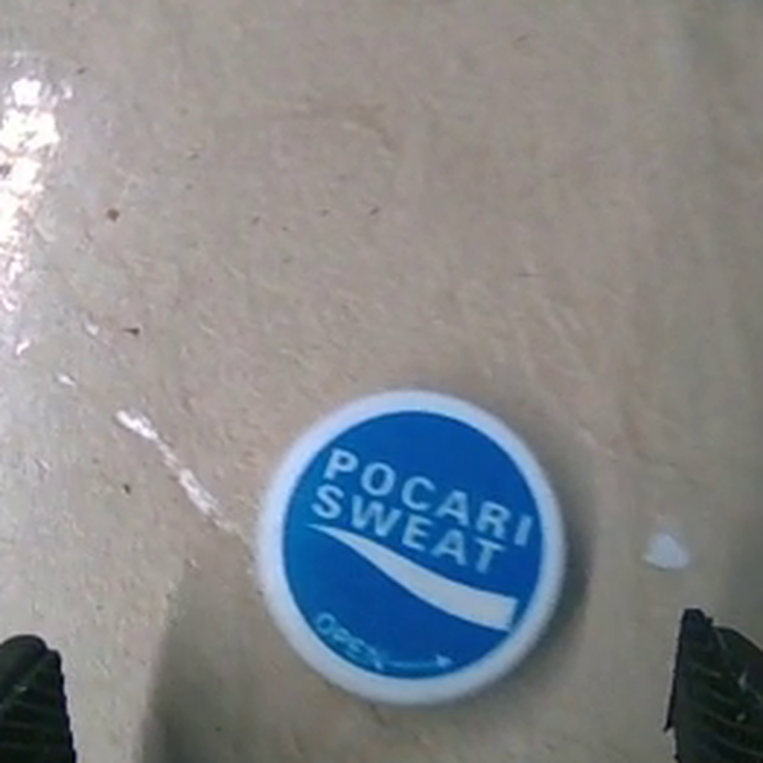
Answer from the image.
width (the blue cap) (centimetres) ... 2.9
